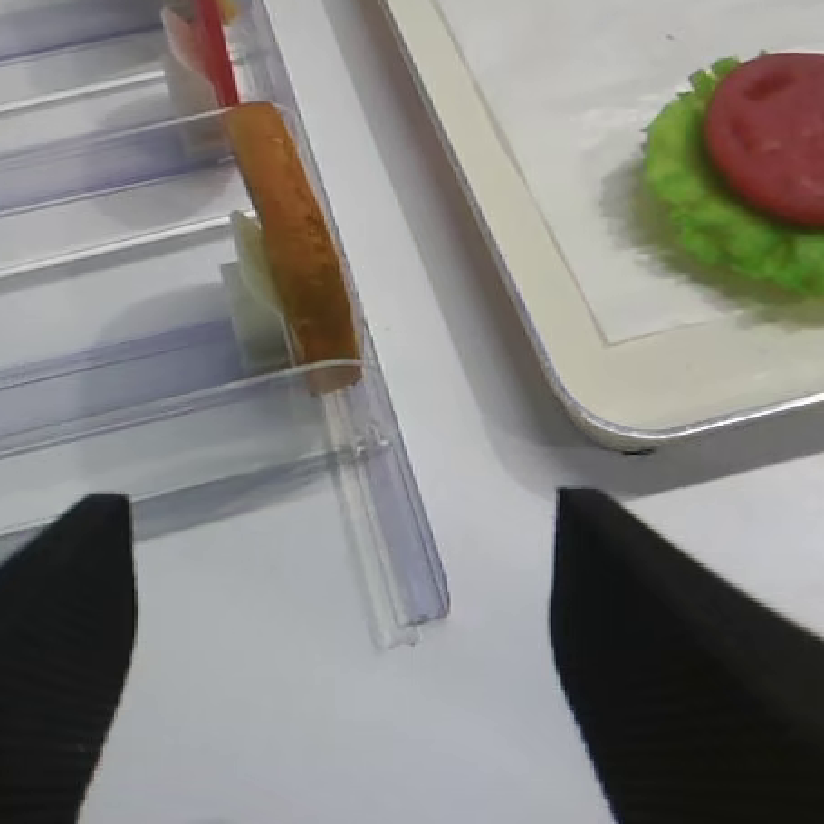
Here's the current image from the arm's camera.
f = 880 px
> Is the target, the tomato slice near (808, 131), left or right of where the fingers are?
right
> Camera distance of the tomato slice near (808, 131)? I need it in millimeters.
340
> Tell me whether the hand should shift up or down, as the wrist camera sees it, to point at the tomato slice near (808, 131).
up
